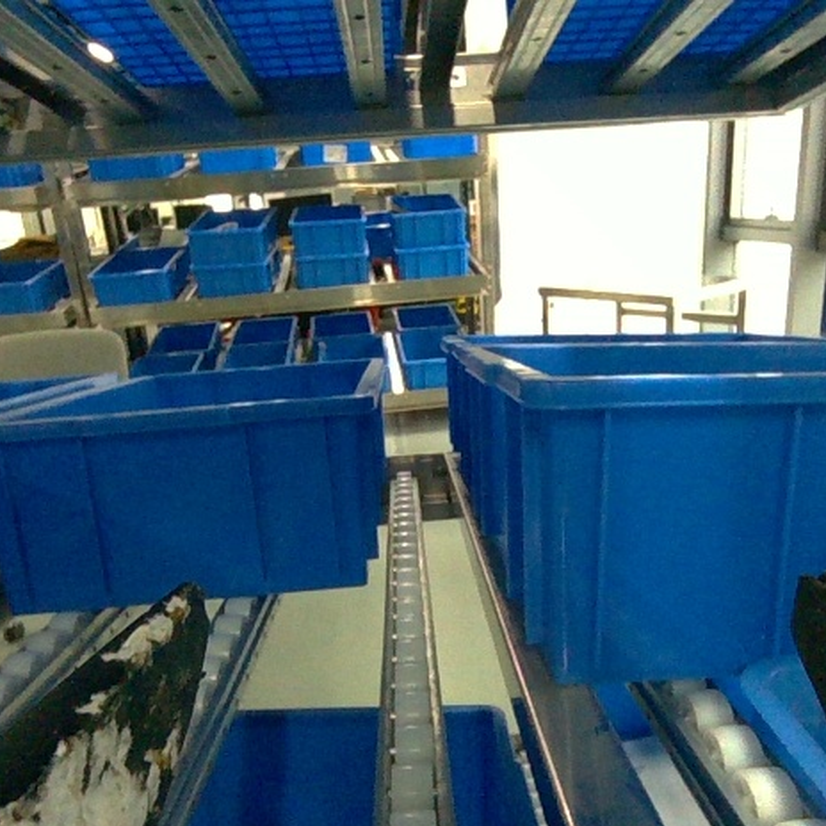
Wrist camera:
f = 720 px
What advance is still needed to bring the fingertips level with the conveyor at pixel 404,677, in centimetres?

26.3

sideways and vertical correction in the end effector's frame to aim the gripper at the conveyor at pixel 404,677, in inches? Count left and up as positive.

(1.3, -12.4)

